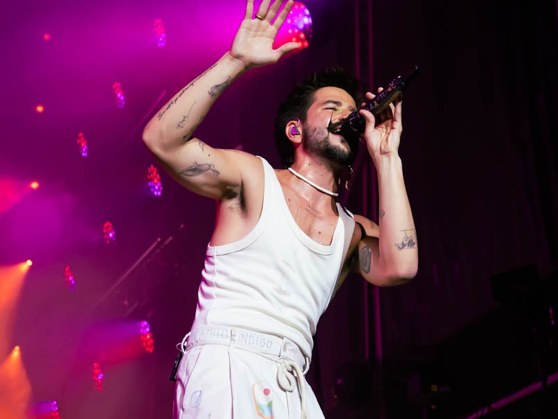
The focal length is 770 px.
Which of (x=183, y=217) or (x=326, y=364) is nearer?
(x=326, y=364)

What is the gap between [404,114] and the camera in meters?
4.87

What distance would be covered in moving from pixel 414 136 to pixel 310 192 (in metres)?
2.36

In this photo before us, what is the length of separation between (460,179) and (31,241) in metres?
5.20

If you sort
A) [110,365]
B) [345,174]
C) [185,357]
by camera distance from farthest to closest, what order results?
[110,365] → [345,174] → [185,357]

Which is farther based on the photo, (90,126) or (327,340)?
(90,126)

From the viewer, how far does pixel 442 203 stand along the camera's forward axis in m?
4.45

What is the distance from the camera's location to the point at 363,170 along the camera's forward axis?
5.34m

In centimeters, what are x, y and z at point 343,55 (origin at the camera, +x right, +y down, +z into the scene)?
(48, -116, 585)

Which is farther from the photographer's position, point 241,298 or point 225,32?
point 225,32

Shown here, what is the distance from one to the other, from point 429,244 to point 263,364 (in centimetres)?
261

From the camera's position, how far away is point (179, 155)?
220 cm

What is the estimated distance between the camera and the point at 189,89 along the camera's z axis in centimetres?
220

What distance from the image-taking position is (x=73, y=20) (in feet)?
23.6

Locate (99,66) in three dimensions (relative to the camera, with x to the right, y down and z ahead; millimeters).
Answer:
(-1753, -1390, 7619)

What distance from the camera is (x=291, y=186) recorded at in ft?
8.36

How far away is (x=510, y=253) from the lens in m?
3.95

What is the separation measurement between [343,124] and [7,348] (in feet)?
20.8

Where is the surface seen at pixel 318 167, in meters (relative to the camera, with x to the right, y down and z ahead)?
(0.13, -0.14, 2.62)

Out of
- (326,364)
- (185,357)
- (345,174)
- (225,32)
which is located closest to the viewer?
(185,357)

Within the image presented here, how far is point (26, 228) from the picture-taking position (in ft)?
26.2

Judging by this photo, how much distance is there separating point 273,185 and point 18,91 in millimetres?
5679

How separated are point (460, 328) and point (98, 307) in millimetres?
5067
